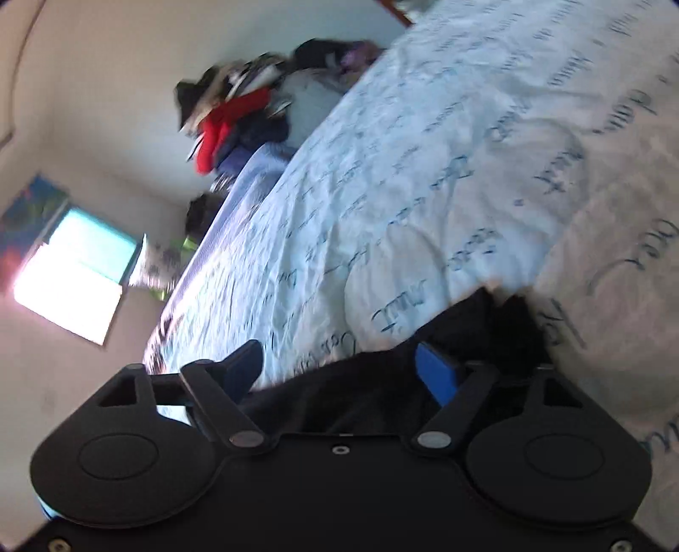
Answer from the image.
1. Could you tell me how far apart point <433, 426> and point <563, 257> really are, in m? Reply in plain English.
The direct distance between point <433, 426> and point <563, 257> works out to 0.11 m.
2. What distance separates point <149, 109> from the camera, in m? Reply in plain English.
Point <149, 109> appears at a camera distance of 2.09 m.
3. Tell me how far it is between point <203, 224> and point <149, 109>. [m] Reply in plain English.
Point <203, 224> and point <149, 109> are 1.23 m apart.
